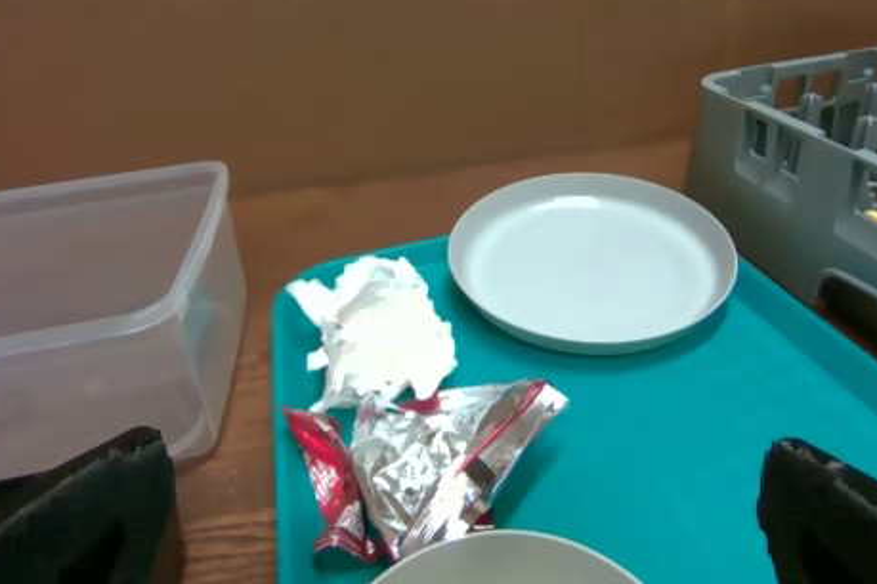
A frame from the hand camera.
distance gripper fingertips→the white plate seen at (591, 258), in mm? 365 mm from the fingertips.
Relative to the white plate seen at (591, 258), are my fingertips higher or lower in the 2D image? In the 2D image, the fingertips appear lower than the white plate seen at (591, 258).
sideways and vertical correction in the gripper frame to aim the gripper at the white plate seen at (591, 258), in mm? In the tool frame, pointing the fingers straight at the white plate seen at (591, 258) calls for a shift of 88 mm to the right and 135 mm down.
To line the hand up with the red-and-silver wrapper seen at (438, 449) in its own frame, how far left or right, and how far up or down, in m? It's 0.013 m to the left and 0.130 m down.
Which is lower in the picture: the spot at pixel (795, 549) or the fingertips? In the picture, the spot at pixel (795, 549) appears lower than the fingertips.
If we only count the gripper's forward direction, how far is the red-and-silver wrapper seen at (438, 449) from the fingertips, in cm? 13.5 cm or so.
